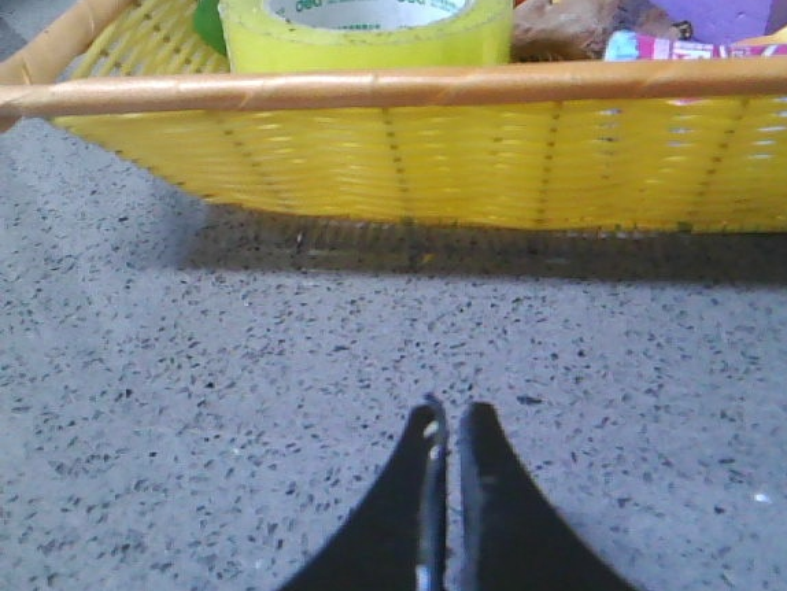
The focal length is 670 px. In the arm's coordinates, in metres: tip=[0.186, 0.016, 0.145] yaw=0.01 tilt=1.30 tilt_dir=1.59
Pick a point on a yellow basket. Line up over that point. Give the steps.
Yellow basket: pixel (439, 147)
Spot straight below the gripper: (457, 574)
Gap right in the image ≈ 0.000 m
Gap up in the image ≈ 0.094 m
Image right, in the arm's axes = (cos(yaw), sin(yaw)) = (cos(0.01), sin(0.01)) = (1.000, 0.010)
Image up, in the arm's axes = (-sin(yaw), cos(yaw)) = (-0.010, 1.000)
Move = gap right × image right + gap up × image up = 0.000 × (1.000, 0.010) + 0.094 × (-0.010, 1.000) = (-0.001, 0.094) m
Target = tip + move = (0.186, 0.016) + (-0.001, 0.094) = (0.185, 0.110) m
Length of the move = √((-0.001)² + 0.094²) = 0.094 m
Already lined up (within 0.02 m)? 0.094 ≥ 0.02, so no
